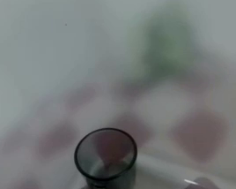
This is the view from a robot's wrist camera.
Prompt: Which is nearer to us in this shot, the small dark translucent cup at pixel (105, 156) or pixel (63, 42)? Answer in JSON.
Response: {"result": "small dark translucent cup at pixel (105, 156)"}

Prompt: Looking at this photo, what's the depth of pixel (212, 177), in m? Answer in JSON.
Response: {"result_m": 0.11}

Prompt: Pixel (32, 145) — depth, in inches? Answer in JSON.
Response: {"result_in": 6}

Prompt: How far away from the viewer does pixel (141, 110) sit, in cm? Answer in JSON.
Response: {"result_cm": 18}

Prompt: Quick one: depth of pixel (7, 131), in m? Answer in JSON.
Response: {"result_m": 0.16}

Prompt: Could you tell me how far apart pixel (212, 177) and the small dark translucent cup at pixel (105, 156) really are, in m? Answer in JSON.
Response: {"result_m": 0.12}

